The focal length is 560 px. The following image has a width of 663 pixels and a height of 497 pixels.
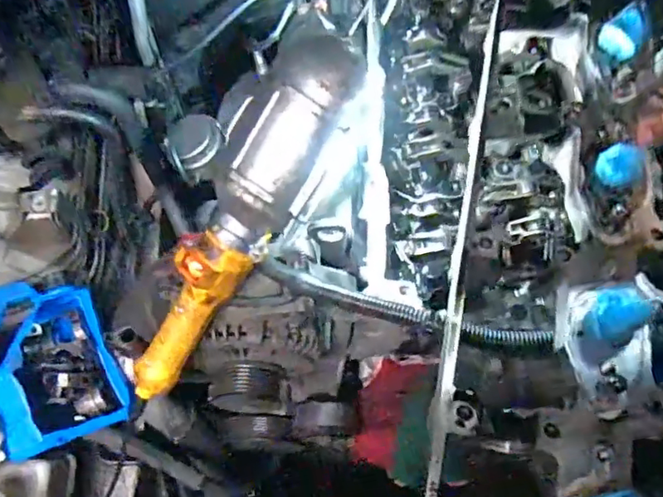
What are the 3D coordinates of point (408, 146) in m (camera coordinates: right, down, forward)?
(0.075, -0.098, 0.579)

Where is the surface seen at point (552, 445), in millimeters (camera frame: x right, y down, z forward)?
(114, 102, 285)

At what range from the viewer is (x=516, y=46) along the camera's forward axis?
458 mm

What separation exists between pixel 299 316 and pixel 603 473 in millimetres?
232

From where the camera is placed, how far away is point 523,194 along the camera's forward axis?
21.68 inches

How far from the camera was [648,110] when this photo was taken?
40.0 centimetres

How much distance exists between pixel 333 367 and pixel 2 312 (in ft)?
1.421

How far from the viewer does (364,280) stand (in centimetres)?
47.7

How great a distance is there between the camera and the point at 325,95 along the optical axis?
1.243 ft

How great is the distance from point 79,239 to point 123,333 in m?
0.148

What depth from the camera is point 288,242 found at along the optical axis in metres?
0.443

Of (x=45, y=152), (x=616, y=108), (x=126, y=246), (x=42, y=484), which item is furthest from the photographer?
(x=126, y=246)

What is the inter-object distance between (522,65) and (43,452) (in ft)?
2.342

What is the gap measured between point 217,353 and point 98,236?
0.426 meters

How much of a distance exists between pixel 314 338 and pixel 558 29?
29.9 cm

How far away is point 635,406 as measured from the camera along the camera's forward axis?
0.298 m

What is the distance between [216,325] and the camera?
45.3 centimetres

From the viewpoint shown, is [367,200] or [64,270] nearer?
[367,200]

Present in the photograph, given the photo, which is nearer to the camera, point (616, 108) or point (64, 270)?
point (616, 108)

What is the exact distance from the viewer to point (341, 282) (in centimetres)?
45.9

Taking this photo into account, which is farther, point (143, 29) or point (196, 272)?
point (143, 29)

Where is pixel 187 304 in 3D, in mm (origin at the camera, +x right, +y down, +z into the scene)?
(-112, 43, 425)

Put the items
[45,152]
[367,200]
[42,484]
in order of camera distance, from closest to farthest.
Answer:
[367,200], [42,484], [45,152]
